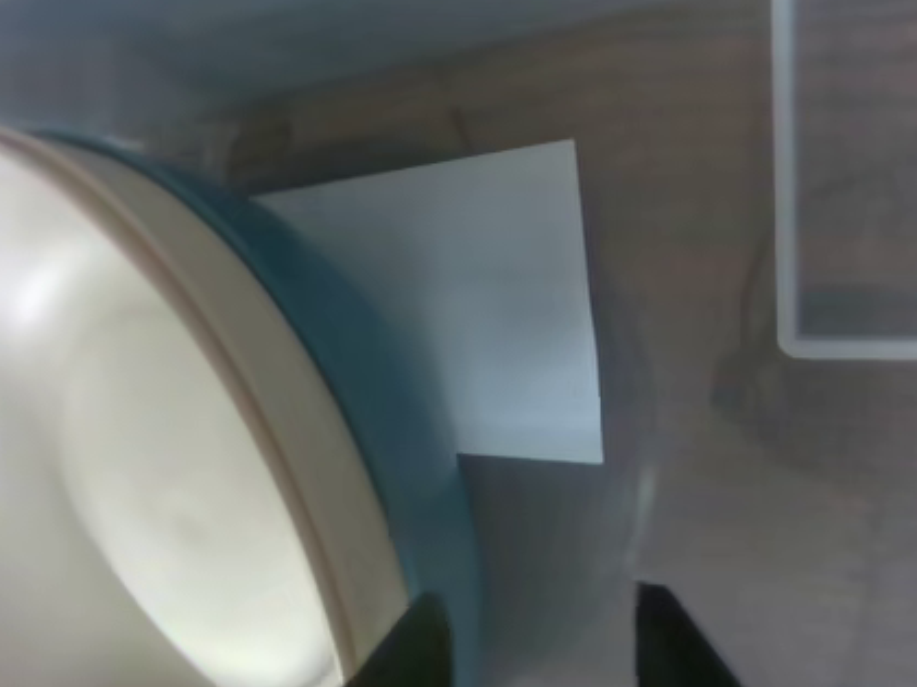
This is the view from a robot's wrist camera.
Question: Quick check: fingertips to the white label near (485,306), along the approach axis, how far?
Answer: 9.0cm

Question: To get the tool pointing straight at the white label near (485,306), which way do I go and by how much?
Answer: 1.0cm left; 1.4cm up

